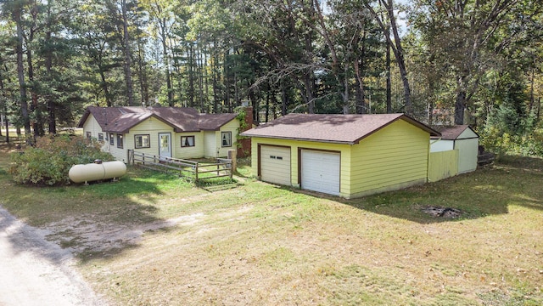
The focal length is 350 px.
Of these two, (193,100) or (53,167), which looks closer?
(53,167)

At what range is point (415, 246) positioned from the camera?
8859 mm

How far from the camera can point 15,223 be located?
1117 centimetres

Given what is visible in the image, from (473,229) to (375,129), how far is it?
17.1 feet

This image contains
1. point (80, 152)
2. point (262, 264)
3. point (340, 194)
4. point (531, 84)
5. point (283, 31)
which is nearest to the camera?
point (262, 264)

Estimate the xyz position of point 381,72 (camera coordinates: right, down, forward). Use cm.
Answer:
(1068, -780, 3378)

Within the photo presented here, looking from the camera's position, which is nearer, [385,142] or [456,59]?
[385,142]

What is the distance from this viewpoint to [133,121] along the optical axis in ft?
78.6

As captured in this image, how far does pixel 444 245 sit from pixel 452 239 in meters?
0.69

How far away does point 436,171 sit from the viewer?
18344mm

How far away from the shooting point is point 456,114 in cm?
2644

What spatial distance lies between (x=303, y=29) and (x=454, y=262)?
26142 millimetres

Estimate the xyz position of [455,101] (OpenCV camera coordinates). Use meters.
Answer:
(14.76, -4.12, 27.91)

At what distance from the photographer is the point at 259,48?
32.0 meters

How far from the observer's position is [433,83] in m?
23.5

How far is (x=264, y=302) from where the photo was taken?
609 cm

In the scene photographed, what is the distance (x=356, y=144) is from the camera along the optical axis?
45.8 feet

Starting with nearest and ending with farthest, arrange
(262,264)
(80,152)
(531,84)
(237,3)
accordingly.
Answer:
(262,264)
(80,152)
(237,3)
(531,84)

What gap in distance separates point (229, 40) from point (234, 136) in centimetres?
745

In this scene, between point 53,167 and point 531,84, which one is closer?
point 53,167

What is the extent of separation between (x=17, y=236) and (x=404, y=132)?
1502 centimetres

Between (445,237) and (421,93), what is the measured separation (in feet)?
66.0

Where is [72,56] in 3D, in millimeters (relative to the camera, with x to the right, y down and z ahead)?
(-18685, -9044, 32625)
